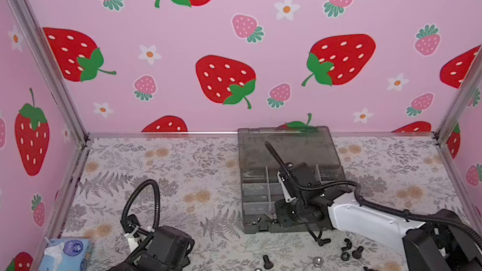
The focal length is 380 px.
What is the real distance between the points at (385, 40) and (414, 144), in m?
0.369
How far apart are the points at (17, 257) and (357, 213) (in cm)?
81.2
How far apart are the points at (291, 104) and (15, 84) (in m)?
0.745
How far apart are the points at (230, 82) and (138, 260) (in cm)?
65.3
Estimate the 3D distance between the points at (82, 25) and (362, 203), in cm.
82.6
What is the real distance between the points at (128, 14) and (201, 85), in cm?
27.8
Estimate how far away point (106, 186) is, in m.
1.108
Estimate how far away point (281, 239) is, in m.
0.997
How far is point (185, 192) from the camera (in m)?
1.093
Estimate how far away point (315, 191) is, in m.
0.762
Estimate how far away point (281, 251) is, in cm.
97.5
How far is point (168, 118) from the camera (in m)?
1.230
